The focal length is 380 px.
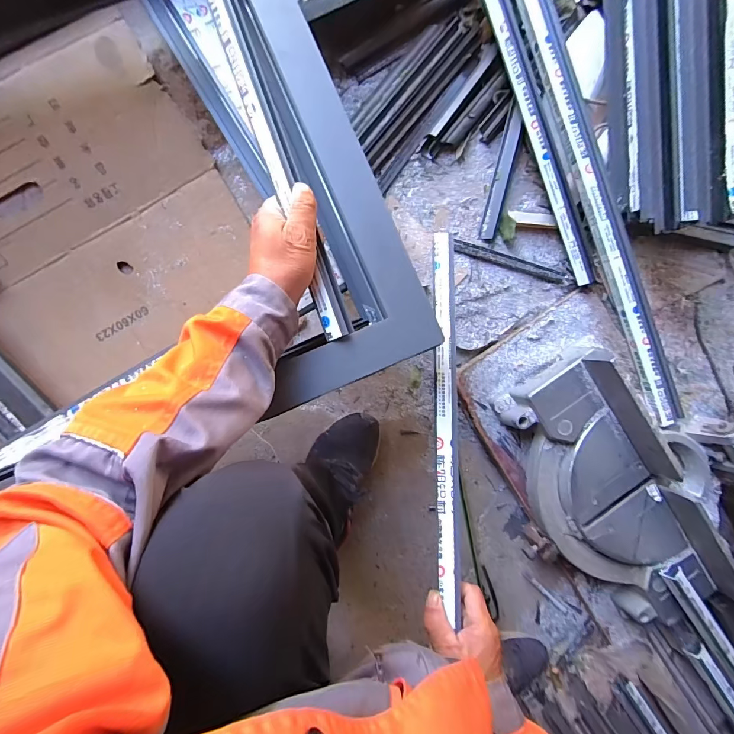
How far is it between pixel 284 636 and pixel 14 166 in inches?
29.75

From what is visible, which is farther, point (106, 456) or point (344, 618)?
point (344, 618)

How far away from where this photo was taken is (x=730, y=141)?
474 millimetres

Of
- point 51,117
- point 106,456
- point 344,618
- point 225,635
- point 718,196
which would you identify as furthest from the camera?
point 344,618

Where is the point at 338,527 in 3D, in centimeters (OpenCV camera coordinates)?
(-4.2, 23.5, 55.7)

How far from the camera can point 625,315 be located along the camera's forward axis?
617 millimetres

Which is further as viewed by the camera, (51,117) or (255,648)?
(51,117)

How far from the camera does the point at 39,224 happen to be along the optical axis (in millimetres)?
610

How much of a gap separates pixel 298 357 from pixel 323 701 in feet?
0.922

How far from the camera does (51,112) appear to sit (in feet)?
1.855

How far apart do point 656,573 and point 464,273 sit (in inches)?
24.25

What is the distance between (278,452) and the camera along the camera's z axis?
2.251 ft

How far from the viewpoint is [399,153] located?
66.8 centimetres

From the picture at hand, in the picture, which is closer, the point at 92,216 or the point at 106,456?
the point at 106,456

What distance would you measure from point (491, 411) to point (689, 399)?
39.8 centimetres

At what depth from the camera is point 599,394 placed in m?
0.633

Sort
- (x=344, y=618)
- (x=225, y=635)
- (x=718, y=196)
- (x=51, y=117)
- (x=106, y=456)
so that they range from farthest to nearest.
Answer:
(x=344, y=618)
(x=51, y=117)
(x=718, y=196)
(x=106, y=456)
(x=225, y=635)

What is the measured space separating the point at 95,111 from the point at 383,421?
26.29 inches

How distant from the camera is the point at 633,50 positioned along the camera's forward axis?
1.928 ft

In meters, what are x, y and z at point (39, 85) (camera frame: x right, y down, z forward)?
(-0.478, -0.411, 0.555)

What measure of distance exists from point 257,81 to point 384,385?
47.1 cm

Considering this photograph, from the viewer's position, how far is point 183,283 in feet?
2.142

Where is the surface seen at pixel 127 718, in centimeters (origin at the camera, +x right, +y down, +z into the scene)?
(-9.4, 13.8, 15.0)
